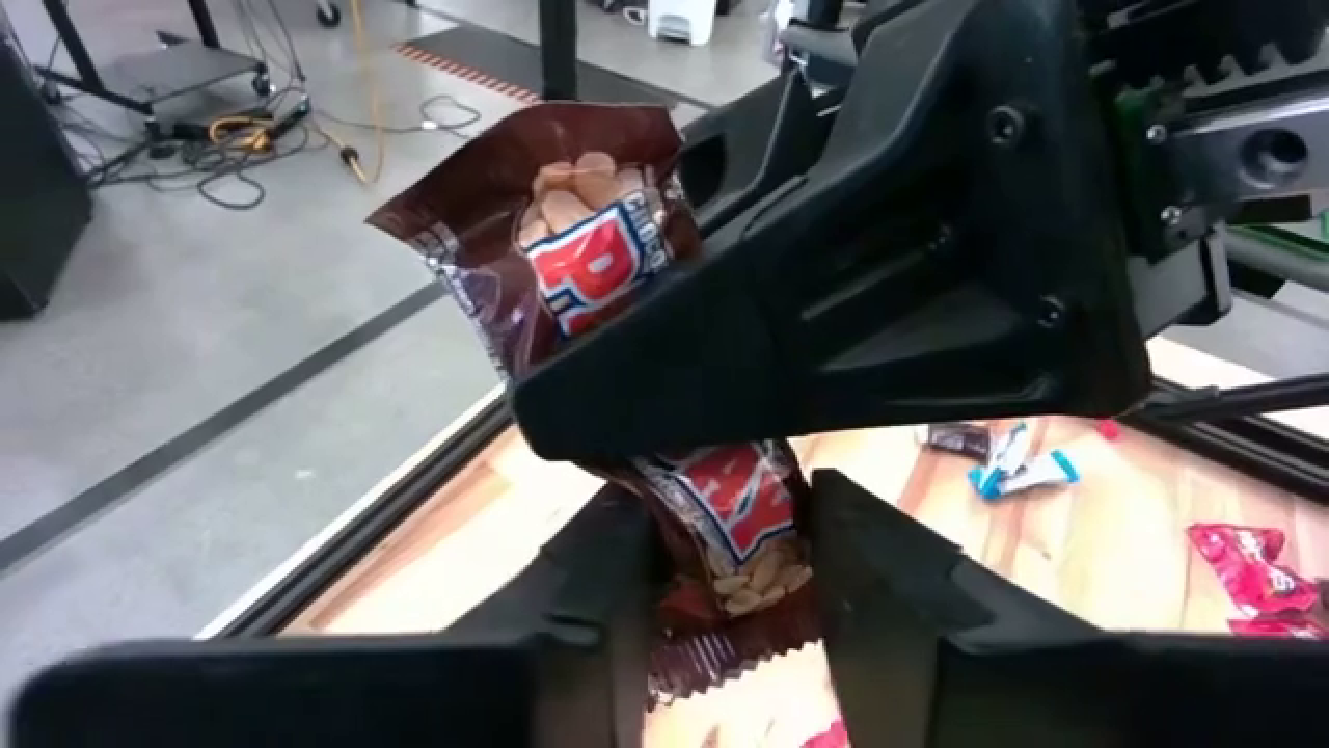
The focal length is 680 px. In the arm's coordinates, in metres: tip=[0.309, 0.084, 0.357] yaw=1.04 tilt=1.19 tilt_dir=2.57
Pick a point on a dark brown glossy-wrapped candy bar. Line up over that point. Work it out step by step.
Dark brown glossy-wrapped candy bar: at (547, 225)
Where the gripper would land: (732, 497)
Gap right in the image ≈ -0.031 m
Gap up in the image ≈ 0.009 m
Image right, in the arm's axes = (cos(yaw), sin(yaw)) = (cos(1.04), sin(1.04)) = (0.506, 0.862)
Image up, in the arm's axes = (-sin(yaw), cos(yaw)) = (-0.862, 0.506)
Move = gap right · image right + gap up · image up = -0.031 · (0.506, 0.862) + 0.009 · (-0.862, 0.506) = (-0.023, -0.022) m
Goal = tip + move = (0.309, 0.084) + (-0.023, -0.022) = (0.286, 0.062) m
Distance to move = √((-0.023)² + (-0.022)²) = 0.032 m
Lined up already (within 0.02 m)? 0.032 ≥ 0.02, so no
